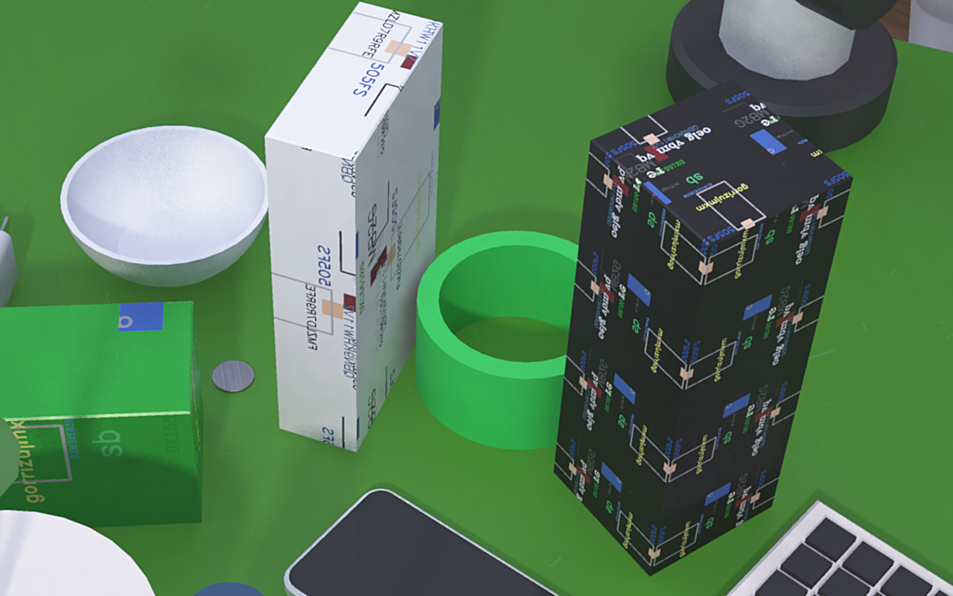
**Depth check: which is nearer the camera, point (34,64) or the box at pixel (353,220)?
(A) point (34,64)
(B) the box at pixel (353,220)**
B

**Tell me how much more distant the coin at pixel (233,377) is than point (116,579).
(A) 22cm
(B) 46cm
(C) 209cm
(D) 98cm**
A

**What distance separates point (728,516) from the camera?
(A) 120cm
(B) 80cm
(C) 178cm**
B

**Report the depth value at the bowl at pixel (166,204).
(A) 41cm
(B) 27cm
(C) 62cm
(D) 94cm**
D

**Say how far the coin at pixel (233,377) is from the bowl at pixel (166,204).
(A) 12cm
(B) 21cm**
A

